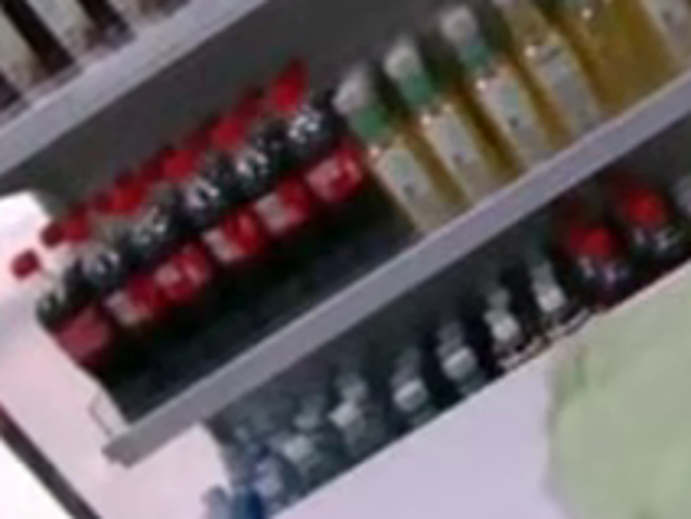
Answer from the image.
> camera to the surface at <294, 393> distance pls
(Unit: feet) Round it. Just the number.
5
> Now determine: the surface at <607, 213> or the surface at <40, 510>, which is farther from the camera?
surface at <40, 510>
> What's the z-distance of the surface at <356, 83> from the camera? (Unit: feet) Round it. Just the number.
4
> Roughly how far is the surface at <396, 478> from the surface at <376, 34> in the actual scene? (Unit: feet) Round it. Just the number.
4
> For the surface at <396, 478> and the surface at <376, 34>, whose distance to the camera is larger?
surface at <376, 34>
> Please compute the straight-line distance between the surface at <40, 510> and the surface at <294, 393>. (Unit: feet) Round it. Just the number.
3
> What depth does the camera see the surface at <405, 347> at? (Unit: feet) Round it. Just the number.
5
